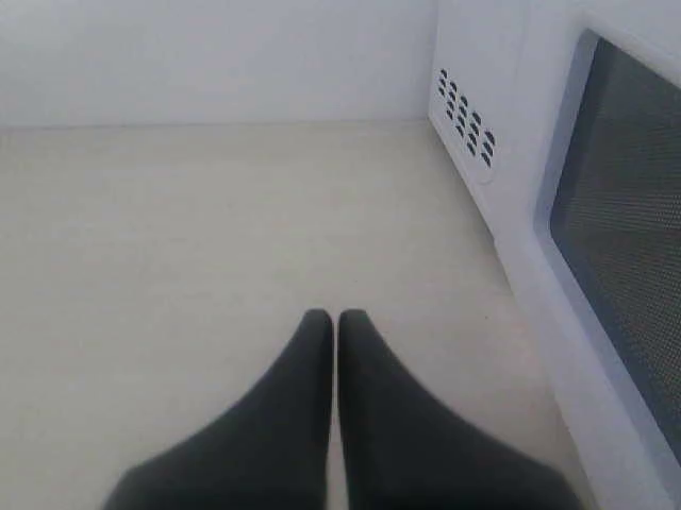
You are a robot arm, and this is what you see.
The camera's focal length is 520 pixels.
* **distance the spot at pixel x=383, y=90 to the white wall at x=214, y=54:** 205 mm
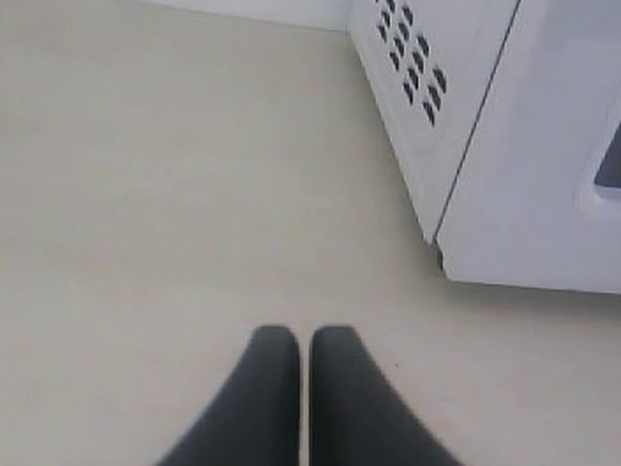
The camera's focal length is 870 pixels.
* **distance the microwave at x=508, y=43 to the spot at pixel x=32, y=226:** 240 mm
